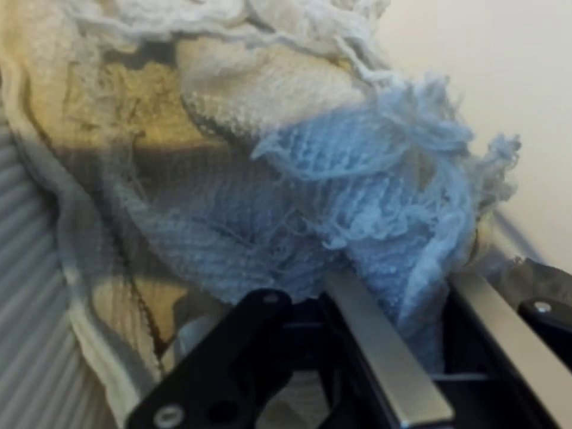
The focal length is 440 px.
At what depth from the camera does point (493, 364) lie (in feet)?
0.314

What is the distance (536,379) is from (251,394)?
59 millimetres

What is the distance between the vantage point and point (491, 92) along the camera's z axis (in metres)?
0.185

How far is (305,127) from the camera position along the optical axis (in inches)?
4.75

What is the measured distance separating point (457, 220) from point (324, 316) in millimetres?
44

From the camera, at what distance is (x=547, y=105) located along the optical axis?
0.606 ft

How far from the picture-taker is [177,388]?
0.086 meters

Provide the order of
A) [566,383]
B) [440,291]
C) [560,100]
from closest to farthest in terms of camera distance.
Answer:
1. [566,383]
2. [440,291]
3. [560,100]

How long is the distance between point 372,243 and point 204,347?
5.1 centimetres

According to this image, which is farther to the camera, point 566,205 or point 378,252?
point 566,205

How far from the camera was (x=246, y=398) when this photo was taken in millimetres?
92

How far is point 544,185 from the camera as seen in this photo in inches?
7.74

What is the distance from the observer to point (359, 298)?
113 millimetres

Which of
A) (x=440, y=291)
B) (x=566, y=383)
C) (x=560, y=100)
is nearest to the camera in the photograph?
(x=566, y=383)

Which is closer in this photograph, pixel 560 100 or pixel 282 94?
pixel 282 94

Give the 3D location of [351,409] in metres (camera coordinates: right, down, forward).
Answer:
(0.013, 0.038, 0.085)

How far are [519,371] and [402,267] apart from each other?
0.131 ft

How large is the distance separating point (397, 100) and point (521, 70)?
10.3 cm

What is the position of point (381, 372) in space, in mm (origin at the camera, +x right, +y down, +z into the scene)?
(19, 31, 84)

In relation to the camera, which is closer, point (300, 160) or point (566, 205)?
point (300, 160)

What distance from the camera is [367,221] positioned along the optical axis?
0.386 ft

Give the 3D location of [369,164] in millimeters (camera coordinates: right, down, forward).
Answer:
(22, -13, 116)

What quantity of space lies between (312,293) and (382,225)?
3.2 cm
